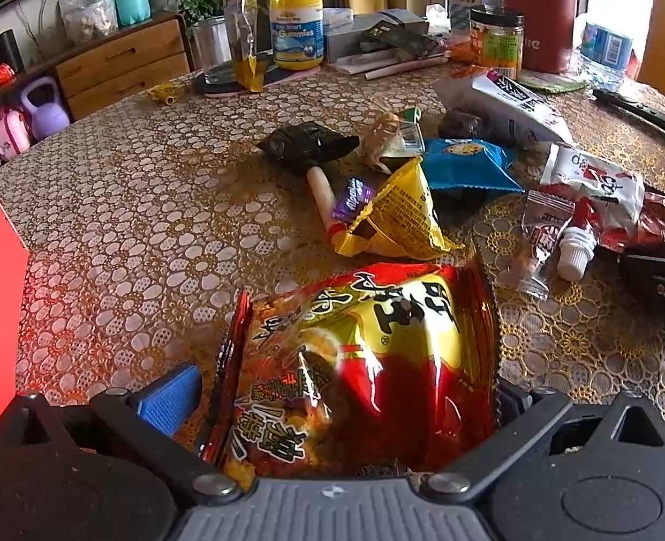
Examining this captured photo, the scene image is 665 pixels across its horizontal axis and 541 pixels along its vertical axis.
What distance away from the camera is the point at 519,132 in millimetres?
256

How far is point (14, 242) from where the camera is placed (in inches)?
8.78

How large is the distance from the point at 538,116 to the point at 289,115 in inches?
8.62

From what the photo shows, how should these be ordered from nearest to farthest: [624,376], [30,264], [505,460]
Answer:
[505,460] < [624,376] < [30,264]

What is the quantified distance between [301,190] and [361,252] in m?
0.074

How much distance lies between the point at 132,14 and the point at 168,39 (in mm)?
203

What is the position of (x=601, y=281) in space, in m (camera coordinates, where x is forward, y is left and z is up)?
(0.185, -0.147, -0.006)

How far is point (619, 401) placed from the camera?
0.077 meters

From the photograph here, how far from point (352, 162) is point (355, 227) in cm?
9.8

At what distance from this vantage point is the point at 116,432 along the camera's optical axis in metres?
0.072

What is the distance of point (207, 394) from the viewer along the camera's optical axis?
16.4 centimetres

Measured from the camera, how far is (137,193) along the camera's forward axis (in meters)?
0.287

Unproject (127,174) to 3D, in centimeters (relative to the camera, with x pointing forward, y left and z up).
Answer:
(31.1, 17.9, 8.3)

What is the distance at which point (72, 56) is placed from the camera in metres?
1.065

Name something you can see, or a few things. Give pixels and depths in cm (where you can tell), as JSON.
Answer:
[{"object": "blue pack", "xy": [465, 162], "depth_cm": 20.8}, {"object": "lace tablecloth", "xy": [133, 235]}, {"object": "yellow triangular pack", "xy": [401, 213], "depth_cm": 19.4}]

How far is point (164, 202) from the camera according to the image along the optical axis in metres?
0.271

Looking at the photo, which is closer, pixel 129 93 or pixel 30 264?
pixel 30 264

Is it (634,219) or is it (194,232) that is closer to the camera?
(634,219)
